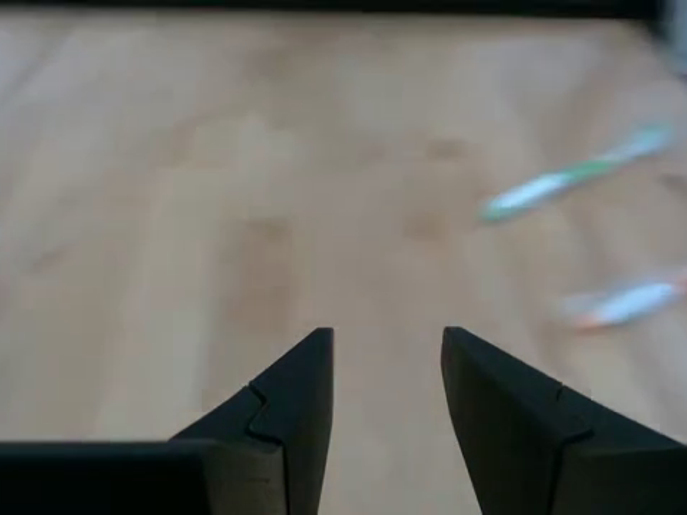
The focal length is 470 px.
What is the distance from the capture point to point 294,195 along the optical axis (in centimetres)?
31.6

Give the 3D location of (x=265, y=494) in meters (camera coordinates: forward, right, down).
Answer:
(0.051, -0.009, 0.026)

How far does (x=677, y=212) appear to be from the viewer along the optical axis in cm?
32.3

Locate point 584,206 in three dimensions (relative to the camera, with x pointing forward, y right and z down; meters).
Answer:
(0.322, 0.168, -0.035)

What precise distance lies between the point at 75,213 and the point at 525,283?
28.7 centimetres

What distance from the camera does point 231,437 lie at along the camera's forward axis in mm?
59

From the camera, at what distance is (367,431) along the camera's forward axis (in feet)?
0.728

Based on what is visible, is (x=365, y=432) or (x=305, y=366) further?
(x=365, y=432)

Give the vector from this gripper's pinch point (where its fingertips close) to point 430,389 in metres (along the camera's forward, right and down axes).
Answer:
(0.127, 0.034, 0.048)

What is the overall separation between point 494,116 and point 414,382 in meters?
0.246

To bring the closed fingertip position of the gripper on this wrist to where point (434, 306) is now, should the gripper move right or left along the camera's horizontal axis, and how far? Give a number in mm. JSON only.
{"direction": "right", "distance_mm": 42}

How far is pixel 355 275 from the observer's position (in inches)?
10.95

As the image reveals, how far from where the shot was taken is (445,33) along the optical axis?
0.461m

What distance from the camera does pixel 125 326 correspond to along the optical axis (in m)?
0.249

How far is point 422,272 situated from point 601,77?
0.293 metres

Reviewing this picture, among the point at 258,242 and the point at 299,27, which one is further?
the point at 299,27

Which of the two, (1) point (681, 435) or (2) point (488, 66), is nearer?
(1) point (681, 435)

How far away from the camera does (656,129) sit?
0.380 meters

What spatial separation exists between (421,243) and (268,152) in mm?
134

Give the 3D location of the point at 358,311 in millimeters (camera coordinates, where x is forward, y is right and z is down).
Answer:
(263, 9, 30)

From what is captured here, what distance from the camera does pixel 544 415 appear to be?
0.065 metres

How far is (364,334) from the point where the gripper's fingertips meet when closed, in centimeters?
14.6

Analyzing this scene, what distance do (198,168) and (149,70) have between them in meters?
0.136

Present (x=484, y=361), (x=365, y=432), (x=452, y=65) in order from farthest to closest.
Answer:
(x=452, y=65)
(x=365, y=432)
(x=484, y=361)

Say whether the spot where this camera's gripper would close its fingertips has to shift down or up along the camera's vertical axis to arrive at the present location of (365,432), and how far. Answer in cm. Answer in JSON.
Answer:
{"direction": "down", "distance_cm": 6.4}

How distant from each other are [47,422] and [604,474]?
0.243 metres

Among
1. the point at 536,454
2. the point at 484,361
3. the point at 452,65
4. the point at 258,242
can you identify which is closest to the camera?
the point at 536,454
